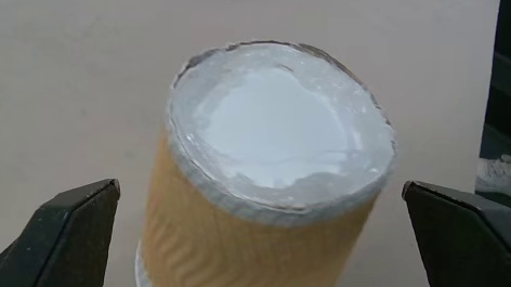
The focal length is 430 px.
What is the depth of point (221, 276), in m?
0.102
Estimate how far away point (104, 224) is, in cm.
9.8
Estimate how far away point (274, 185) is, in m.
0.085
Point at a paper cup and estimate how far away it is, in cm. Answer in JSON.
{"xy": [274, 160], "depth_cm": 8.8}
